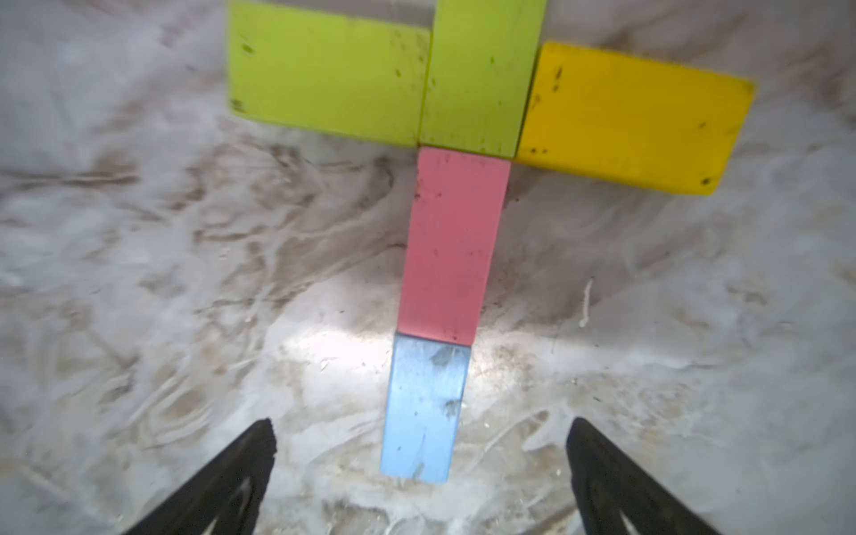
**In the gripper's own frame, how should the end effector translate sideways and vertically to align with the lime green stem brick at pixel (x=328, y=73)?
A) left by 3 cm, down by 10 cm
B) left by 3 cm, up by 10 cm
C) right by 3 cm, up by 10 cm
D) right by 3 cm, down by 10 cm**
B

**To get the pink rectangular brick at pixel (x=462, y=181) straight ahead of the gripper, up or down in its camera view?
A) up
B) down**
A

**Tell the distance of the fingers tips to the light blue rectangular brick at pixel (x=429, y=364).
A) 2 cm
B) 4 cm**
A

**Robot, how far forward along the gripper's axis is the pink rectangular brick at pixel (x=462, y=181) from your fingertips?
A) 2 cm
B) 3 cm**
B

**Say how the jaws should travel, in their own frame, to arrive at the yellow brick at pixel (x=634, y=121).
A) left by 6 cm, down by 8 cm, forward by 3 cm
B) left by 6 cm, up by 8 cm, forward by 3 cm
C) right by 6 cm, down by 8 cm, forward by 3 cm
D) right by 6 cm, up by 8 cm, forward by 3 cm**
D

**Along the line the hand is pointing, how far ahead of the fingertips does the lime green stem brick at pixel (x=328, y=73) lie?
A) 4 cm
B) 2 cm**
A

